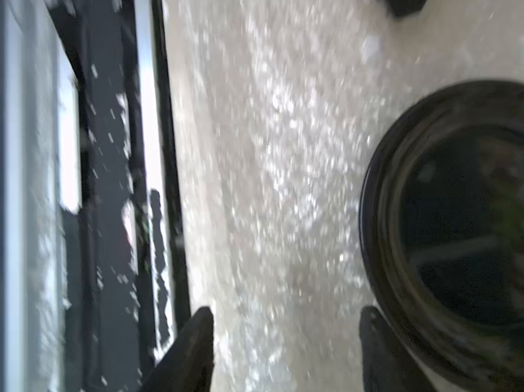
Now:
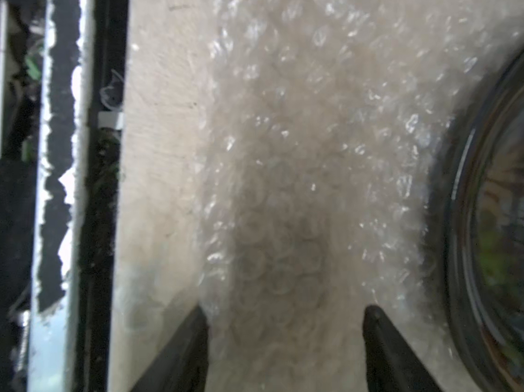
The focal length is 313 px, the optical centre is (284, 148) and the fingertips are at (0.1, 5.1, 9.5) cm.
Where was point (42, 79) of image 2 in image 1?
[149, 233]
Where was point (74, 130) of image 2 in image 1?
[164, 251]
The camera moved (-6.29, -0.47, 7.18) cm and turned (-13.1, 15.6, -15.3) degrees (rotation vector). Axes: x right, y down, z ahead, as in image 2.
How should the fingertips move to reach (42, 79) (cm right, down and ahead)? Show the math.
Match in image 1: (149, 233)
Lens distortion: small, but non-square pixels can throw off triangulation
Depth by eye ≈ 7.9 cm
Right of the camera = (x - centre x) × depth / focal length = (42 - 284) × 7.9 / 313 = -6.1 cm
Down from the camera = (y - centre y) × depth / focal length = (79 - 148) × 7.9 / 313 = -1.7 cm
From the fingertips = (right, down, depth) - fingertips = (-6.1, -1.7, 7.9) - (0.1, 5.1, 9.5) = (-6.2, -6.8, -1.6) cm
If I closed now, would that point be between the fingertips? no
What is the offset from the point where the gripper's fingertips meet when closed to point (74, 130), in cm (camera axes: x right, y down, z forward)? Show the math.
Match in image 1: (164, 251)
Lens distortion: small, but non-square pixels can throw off triangulation
Depth by eye ≈ 8.2 cm
Right of the camera = (x - centre x) × depth / focal length = (74 - 284) × 8.2 / 313 = -5.5 cm
Down from the camera = (y - centre y) × depth / focal length = (130 - 148) × 8.2 / 313 = -0.5 cm
From the fingertips = (right, down, depth) - fingertips = (-5.5, -0.5, 8.2) - (0.1, 5.1, 9.5) = (-5.6, -5.6, -1.3) cm
If I closed now, would that point be between the fingertips? no
